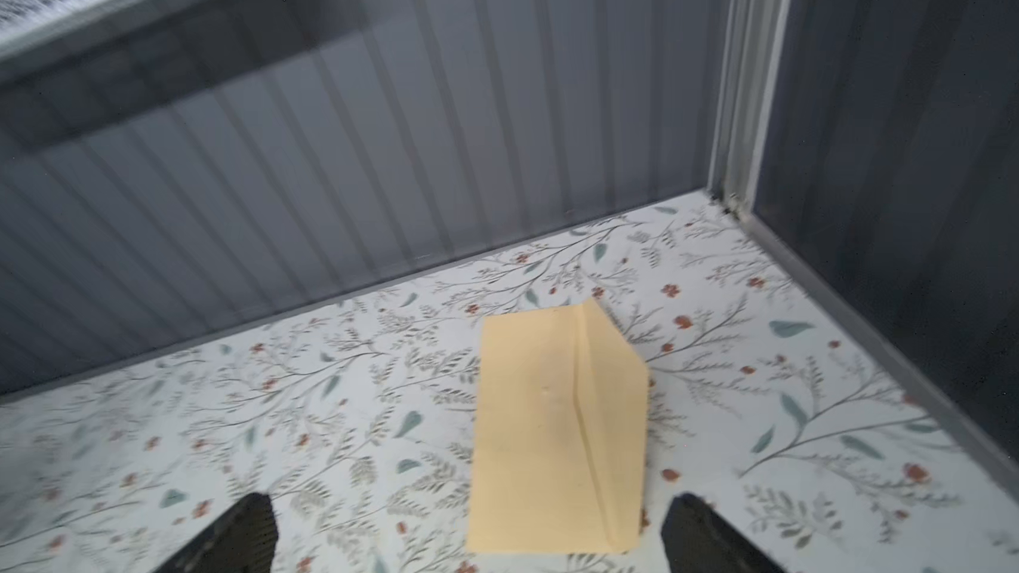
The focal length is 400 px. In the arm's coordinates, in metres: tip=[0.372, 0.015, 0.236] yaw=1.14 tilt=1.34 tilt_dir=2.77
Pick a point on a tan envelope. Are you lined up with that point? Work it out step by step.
Tan envelope: at (558, 426)
Where the gripper would land if lowered straight down: below the picture
Error right in the picture: about 0.018 m
Error up in the picture: about 0.147 m
Picture right, in the arm's axes = (cos(yaw), sin(yaw)) = (cos(1.14), sin(1.14)) = (0.418, 0.909)
Picture up, in the arm's axes = (-sin(yaw), cos(yaw)) = (-0.909, 0.418)
Move = error right * picture right + error up * picture up = 0.018 * (0.418, 0.909) + 0.147 * (-0.909, 0.418) = (-0.126, 0.078) m
Target = tip + move = (0.372, 0.015) + (-0.126, 0.078) = (0.246, 0.093) m
Length of the move = sqrt((-0.126)^2 + 0.078^2) = 0.148 m
Lined up (within 0.02 m)? 0.148 >= 0.02, so no
